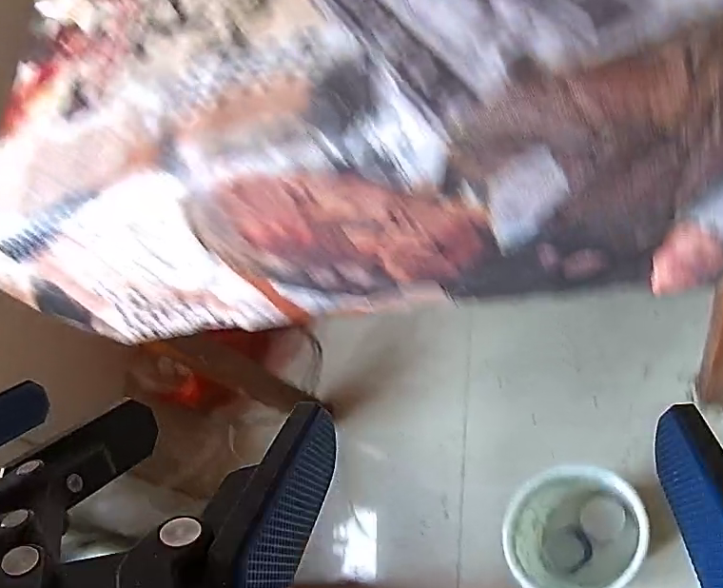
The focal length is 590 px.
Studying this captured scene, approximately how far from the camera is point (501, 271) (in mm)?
381

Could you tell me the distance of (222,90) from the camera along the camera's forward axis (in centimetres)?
36.7

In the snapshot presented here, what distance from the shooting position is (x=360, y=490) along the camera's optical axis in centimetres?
96.1

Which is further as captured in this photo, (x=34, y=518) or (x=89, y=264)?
(x=89, y=264)

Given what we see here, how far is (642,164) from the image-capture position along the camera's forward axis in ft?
0.849

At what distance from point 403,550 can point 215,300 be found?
592 millimetres

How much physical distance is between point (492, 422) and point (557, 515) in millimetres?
189

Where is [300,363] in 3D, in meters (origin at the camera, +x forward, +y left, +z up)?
(1.115, 0.119, -0.132)

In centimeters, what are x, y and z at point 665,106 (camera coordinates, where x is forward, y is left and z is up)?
(22.2, -13.0, 8.3)

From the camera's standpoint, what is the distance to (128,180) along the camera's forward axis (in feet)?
1.218

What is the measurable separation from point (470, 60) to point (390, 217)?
0.338 feet

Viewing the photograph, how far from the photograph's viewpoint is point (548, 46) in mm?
256

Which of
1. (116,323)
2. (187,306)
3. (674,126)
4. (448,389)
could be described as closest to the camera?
(674,126)

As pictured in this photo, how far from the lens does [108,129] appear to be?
42.6 cm

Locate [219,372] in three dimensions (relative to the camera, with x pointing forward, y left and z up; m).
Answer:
(0.814, 0.204, -0.110)

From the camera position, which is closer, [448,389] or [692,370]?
[692,370]

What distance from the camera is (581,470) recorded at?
65.7cm

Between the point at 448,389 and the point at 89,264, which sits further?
the point at 448,389

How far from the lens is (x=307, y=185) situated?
12.64 inches

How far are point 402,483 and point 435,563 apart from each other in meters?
0.144

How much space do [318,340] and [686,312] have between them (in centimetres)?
67.0

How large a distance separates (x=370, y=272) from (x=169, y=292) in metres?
0.193

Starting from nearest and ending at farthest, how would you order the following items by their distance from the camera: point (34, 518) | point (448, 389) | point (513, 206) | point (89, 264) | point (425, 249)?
point (34, 518) → point (513, 206) → point (425, 249) → point (89, 264) → point (448, 389)
